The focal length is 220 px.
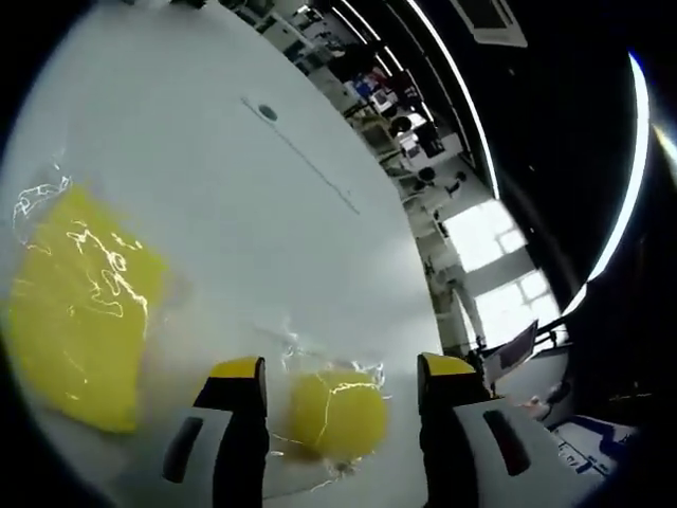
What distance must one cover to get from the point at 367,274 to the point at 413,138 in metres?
3.578

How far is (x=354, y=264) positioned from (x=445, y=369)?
0.248 meters

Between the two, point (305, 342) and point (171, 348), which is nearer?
point (171, 348)

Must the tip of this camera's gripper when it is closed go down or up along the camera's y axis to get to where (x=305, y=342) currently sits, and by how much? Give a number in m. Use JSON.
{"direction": "down", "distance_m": 0.027}

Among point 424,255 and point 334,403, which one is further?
point 424,255

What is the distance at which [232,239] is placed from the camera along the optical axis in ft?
0.533

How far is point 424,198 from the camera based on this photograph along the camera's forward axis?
10.732 ft

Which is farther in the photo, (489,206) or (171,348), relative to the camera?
(489,206)

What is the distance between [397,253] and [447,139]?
6589 mm

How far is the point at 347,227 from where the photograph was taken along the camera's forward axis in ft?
1.184

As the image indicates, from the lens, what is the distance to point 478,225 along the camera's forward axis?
4674mm

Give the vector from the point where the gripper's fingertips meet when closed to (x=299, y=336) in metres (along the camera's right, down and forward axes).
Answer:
(-0.034, 0.020, 0.056)

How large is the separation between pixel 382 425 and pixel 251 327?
140 millimetres

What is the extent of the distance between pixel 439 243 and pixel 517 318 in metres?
2.387

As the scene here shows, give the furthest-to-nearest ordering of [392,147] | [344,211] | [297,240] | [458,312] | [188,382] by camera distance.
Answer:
[392,147] > [458,312] > [344,211] > [297,240] > [188,382]

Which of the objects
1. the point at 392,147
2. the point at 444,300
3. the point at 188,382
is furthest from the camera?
the point at 444,300

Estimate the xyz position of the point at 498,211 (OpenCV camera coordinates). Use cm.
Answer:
(386.9, -105.7, 449.8)

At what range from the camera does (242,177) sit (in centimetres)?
19.9

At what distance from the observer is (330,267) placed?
0.269m

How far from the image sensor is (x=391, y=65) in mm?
4002

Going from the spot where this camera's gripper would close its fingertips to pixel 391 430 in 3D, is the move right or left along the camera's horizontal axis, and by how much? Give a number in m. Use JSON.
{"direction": "right", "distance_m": 0.067}

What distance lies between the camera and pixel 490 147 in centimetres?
358.7

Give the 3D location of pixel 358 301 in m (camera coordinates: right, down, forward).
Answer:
(0.020, 0.062, 0.289)

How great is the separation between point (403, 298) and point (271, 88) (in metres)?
0.520

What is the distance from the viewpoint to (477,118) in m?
3.135

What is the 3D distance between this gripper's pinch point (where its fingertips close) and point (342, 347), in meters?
0.108

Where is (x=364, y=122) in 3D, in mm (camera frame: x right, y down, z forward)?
(257, -1541, 2297)
